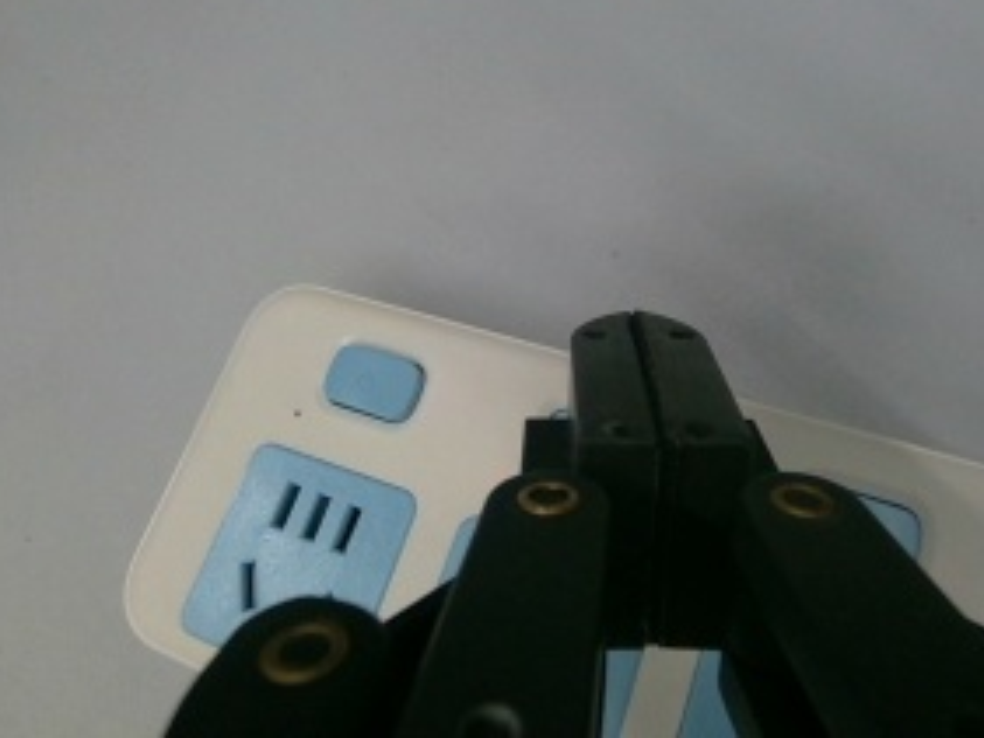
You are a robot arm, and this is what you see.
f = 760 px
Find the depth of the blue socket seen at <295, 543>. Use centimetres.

13 centimetres

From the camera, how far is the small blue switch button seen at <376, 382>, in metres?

0.14 metres

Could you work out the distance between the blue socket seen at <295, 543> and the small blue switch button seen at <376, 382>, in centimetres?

3 centimetres

